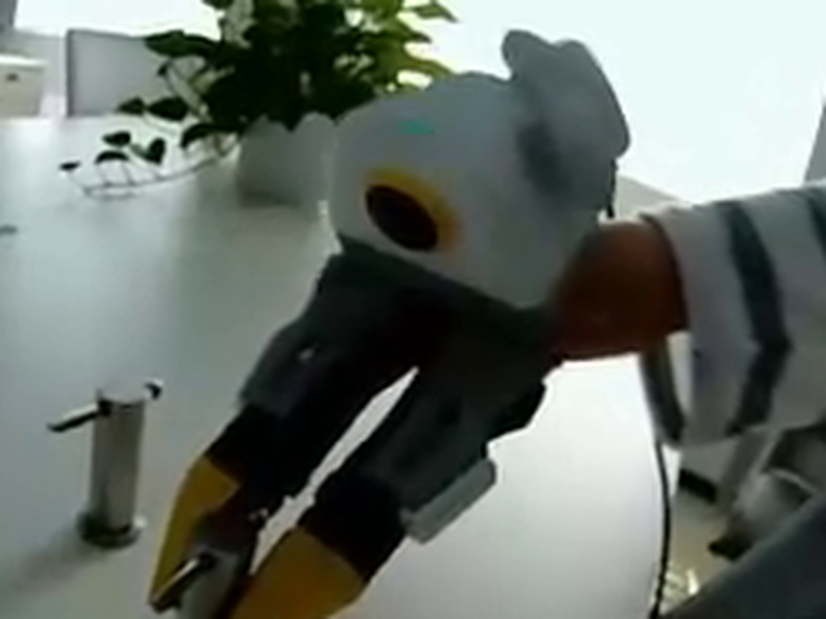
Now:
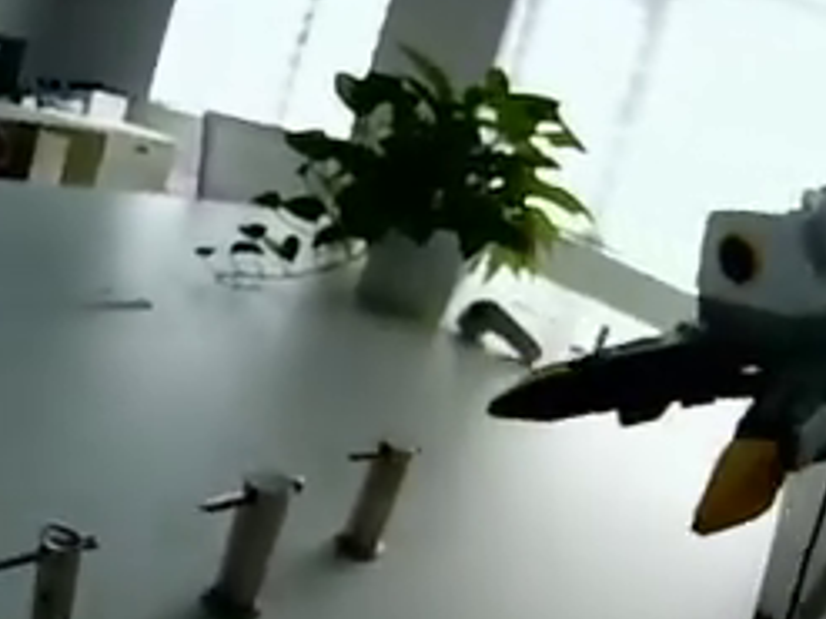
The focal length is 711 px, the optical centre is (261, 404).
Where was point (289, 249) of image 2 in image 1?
[155, 152]
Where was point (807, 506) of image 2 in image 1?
hidden
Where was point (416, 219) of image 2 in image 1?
[285, 105]
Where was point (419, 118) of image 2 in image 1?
[279, 5]
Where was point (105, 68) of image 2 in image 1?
out of view
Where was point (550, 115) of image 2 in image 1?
out of view
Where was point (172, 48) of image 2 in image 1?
out of view
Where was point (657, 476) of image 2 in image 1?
hidden
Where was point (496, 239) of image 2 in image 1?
hidden
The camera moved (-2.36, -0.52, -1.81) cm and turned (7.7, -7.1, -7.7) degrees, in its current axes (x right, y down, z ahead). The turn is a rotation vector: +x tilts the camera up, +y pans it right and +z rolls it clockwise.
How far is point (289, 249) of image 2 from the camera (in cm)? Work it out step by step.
Same point in image 1: (155, 152)
Lens distortion: too large to triangulate
Depth ≈ 80.8 cm
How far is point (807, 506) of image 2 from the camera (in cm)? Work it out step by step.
Same point in image 1: hidden, so can't triangulate
Depth ≈ 180.9 cm
